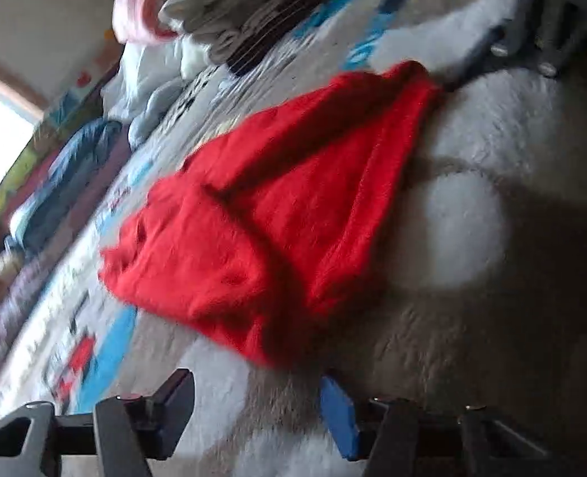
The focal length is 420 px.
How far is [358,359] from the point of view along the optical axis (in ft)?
0.449

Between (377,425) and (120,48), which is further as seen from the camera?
(120,48)

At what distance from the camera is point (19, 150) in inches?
58.72

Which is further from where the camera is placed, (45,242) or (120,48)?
(120,48)

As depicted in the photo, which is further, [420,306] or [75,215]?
[75,215]

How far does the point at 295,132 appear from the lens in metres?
0.238

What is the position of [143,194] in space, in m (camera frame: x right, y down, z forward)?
(-0.230, -0.071, 0.615)

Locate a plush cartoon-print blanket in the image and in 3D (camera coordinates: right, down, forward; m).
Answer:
(453, 236), at (0.057, -0.002, 0.142)

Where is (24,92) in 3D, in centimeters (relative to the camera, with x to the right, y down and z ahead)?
(-118.5, -70.3, 152.8)

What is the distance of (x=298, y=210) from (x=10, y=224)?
150.6 centimetres

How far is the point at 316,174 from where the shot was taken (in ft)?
0.703

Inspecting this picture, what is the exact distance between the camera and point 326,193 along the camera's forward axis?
200mm

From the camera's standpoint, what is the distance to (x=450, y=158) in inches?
6.57

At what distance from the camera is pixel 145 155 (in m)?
0.933

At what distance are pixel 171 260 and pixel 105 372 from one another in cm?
11.6

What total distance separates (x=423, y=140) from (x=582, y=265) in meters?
0.101

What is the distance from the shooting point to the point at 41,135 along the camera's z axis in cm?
154.0

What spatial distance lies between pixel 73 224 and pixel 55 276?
19.7 centimetres
